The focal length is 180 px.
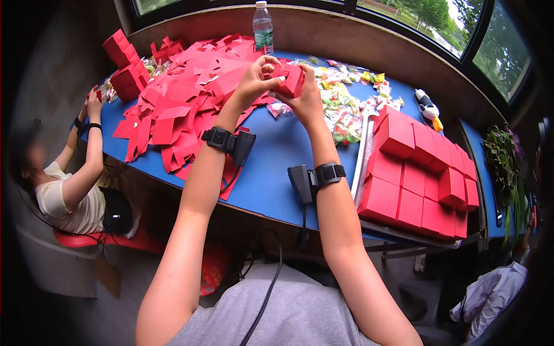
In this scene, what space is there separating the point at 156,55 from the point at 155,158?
536 millimetres

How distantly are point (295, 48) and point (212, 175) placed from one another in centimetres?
60.2

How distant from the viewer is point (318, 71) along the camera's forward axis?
500 millimetres

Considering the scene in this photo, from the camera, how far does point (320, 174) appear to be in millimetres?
303

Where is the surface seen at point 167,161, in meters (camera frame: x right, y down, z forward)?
(-0.262, -0.006, 0.358)

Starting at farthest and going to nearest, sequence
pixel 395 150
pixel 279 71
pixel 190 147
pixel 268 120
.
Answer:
pixel 268 120
pixel 190 147
pixel 279 71
pixel 395 150

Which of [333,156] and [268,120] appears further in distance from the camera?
[268,120]

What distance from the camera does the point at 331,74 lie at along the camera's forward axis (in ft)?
1.548

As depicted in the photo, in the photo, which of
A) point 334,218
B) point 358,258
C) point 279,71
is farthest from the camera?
point 279,71

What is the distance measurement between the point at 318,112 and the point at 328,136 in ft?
0.162

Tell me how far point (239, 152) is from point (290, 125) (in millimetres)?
160

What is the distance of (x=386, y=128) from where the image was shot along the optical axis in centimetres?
31.4

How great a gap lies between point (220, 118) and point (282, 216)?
214 millimetres

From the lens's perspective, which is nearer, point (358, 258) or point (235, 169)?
point (358, 258)

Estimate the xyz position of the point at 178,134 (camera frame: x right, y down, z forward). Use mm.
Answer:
(-240, -70, 369)

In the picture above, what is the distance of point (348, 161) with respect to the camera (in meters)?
0.386

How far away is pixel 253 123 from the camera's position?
16.49 inches

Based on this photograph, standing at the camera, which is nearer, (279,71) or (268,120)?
(279,71)

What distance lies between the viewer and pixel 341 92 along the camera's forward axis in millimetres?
475

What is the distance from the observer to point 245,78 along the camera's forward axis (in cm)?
31.1

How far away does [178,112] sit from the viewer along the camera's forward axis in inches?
14.66

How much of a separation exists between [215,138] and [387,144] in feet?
1.069

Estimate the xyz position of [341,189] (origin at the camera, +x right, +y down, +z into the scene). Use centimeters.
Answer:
(10.2, 4.1, 28.2)
